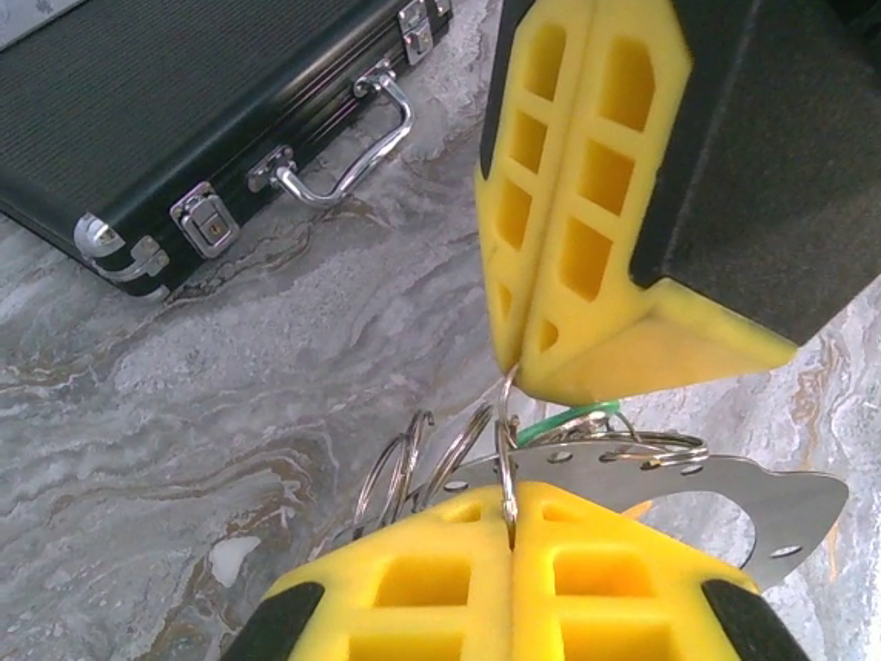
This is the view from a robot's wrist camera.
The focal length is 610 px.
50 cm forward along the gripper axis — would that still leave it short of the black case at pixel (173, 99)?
nope
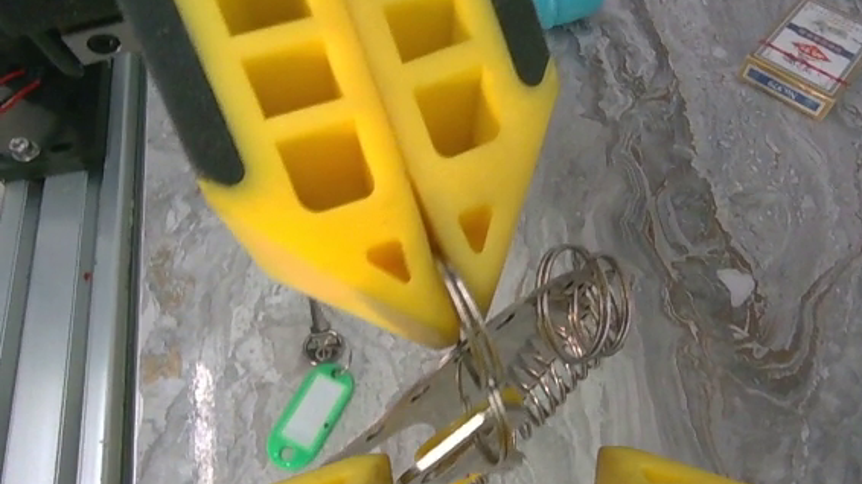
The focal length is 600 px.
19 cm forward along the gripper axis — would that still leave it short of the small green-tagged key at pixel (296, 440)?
nope
